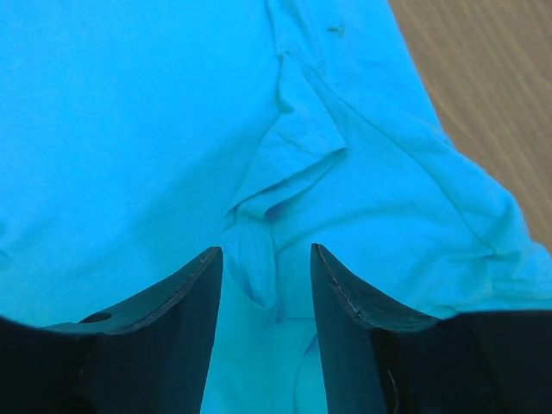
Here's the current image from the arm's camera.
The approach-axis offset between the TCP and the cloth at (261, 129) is 10.5 centimetres.
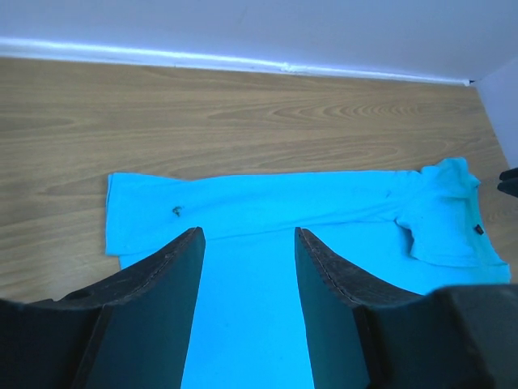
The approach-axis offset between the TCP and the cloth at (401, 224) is 18.9 centimetres.
